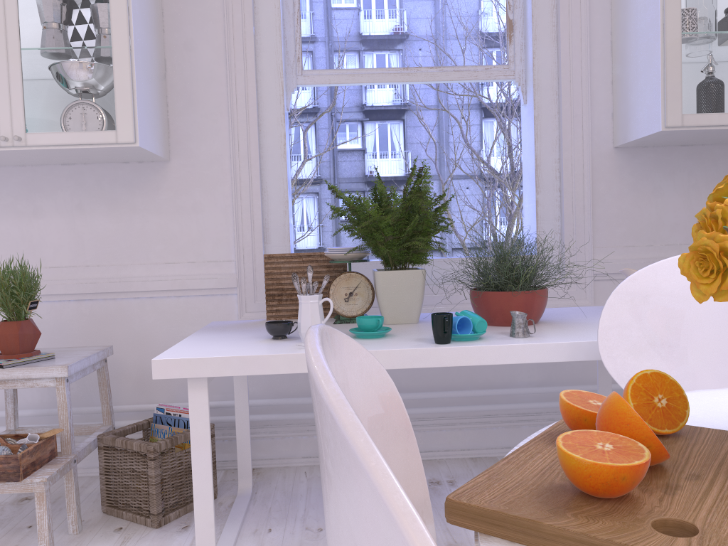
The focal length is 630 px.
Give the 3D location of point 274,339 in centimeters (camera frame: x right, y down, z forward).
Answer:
(-25, 19, 179)

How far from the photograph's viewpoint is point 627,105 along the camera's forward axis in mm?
2442

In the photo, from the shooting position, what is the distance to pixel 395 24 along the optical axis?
8.75 ft

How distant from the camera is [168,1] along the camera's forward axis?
8.15ft

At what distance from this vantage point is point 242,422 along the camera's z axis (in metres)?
2.25

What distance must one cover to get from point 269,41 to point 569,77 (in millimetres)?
1226

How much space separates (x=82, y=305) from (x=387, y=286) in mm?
1322

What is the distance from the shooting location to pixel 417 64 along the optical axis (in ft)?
8.79

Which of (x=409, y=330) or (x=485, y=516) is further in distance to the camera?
(x=409, y=330)

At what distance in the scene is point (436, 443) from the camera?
102 inches

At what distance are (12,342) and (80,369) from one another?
0.22 metres

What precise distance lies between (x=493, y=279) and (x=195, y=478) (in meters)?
1.00

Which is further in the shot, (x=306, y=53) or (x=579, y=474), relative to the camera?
(x=306, y=53)

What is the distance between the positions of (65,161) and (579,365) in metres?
2.21

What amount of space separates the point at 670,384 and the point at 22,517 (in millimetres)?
2166

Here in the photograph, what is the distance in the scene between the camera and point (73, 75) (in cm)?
210

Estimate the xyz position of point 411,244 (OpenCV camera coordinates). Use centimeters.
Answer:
(14, -9, 193)

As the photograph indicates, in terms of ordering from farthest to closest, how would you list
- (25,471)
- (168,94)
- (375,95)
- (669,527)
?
(375,95), (168,94), (25,471), (669,527)

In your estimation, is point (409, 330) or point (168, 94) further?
point (168, 94)

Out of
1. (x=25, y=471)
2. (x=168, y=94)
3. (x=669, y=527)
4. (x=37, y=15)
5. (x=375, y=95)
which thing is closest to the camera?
(x=669, y=527)

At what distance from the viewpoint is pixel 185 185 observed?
8.27 ft

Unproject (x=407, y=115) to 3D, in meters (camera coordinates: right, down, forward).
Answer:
(0.41, -1.46, 5.86)

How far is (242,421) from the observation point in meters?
2.24
